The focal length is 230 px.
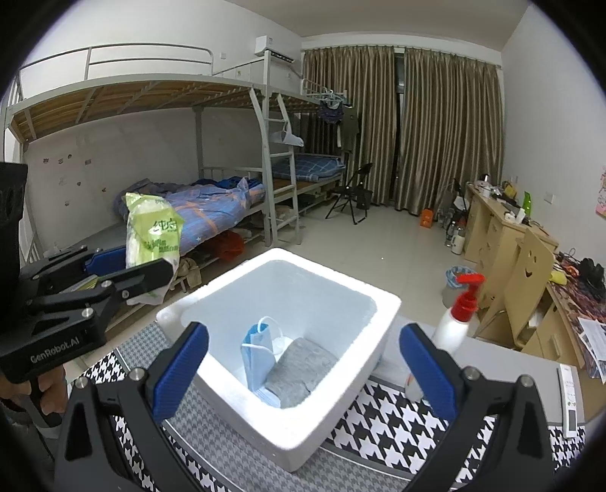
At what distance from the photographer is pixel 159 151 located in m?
1.781

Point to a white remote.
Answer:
(568, 401)

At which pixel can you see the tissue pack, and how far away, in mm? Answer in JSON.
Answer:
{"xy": [151, 235], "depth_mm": 137}

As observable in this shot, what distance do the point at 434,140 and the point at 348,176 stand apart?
154.1 centimetres

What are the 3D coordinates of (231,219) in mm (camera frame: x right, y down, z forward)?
(-462, -245, 1440)

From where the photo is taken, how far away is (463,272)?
143.6 centimetres

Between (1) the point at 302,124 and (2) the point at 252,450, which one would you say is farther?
(1) the point at 302,124

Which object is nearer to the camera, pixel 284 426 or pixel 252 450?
pixel 284 426

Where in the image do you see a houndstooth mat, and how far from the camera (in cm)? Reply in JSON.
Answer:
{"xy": [378, 416], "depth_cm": 24.4}

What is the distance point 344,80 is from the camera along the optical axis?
2863 mm

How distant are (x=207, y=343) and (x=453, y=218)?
122.88 inches

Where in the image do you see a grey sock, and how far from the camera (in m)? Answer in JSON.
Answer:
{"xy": [303, 363], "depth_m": 0.273}

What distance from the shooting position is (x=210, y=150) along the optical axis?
233.3 cm

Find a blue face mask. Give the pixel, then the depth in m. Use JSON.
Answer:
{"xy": [260, 356], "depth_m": 0.241}

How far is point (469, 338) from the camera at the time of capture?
34.6cm

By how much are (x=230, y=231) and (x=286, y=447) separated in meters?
1.908

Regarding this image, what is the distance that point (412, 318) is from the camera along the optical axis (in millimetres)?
1435

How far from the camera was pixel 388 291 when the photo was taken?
1.700 m

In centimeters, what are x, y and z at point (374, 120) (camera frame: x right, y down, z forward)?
(109.1, -210.5, 299.9)

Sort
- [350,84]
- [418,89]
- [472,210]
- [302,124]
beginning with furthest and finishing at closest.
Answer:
[302,124] → [350,84] → [418,89] → [472,210]

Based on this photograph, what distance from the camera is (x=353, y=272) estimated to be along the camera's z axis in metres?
1.910

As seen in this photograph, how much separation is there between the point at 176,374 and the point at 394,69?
3995 mm
